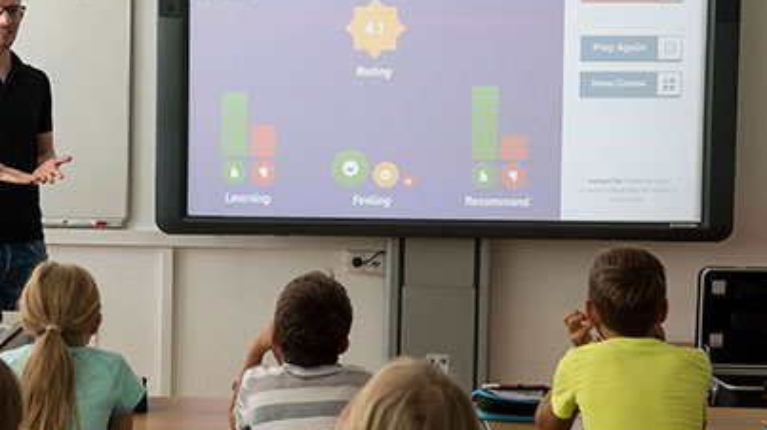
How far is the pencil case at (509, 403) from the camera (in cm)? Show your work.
Edge pixels: (472, 395), (542, 399)
Actual size ≈ 17.9 cm
Size in pixels = √((542 − 472)² + (399 − 395)²) = 70 px
Focal length ≈ 1340 px
Depth = focal length × actual size ÷ size in pixels = 1340 × 17.9 ÷ 70 = 342.7 cm
